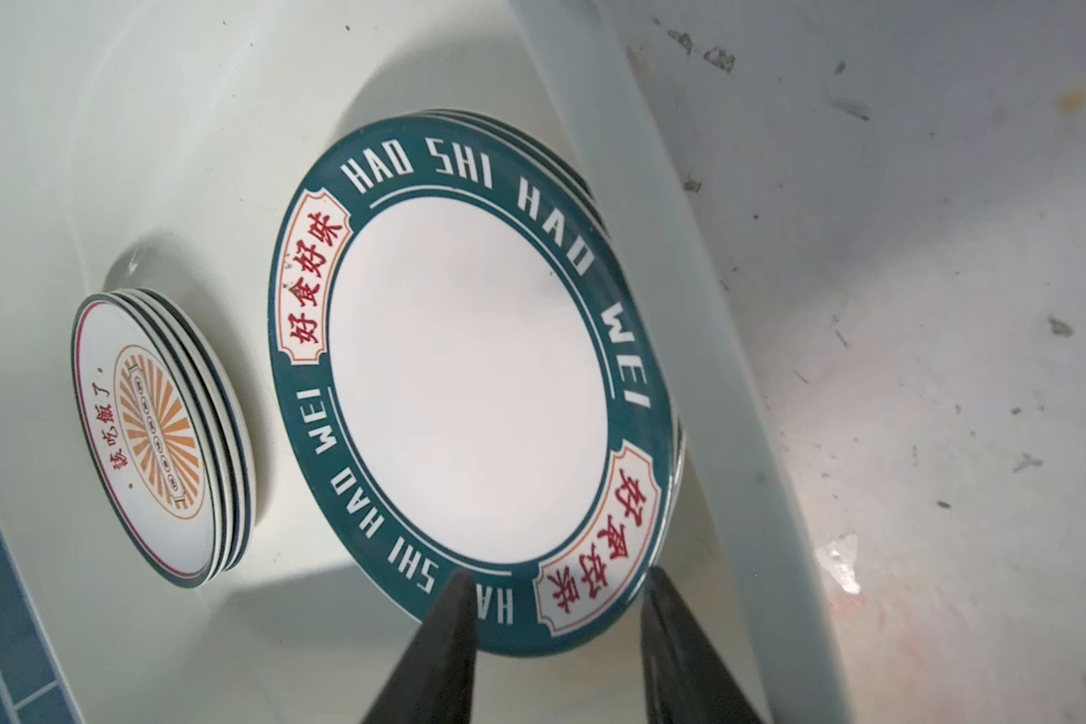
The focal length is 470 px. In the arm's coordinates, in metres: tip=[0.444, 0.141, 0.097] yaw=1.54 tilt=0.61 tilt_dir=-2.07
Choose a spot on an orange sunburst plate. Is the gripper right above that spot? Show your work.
Orange sunburst plate: pixel (149, 438)
Spot straight below the gripper: (641, 474)
Offset right in the image ≈ -0.335 m
Offset up in the image ≈ -0.063 m (measured in the arm's xy plane; from this camera angle, the point appears above the landing spot)
Image right, in the arm's axes = (cos(yaw), sin(yaw)) = (cos(1.54), sin(1.54)) = (0.031, 1.000)
Image up, in the arm's axes = (-sin(yaw), cos(yaw)) = (-1.000, 0.031)
Move = offset right × image right + offset up × image up = -0.335 × (0.031, 1.000) + (-0.063) × (-1.000, 0.031) = (0.053, -0.337) m
New position = tip + move = (0.444, 0.141) + (0.053, -0.337) = (0.497, -0.196) m
Length of the move = √(0.053² + (-0.337)²) = 0.341 m
Lined up (within 0.02 m)? 0.341 ≥ 0.02, so no
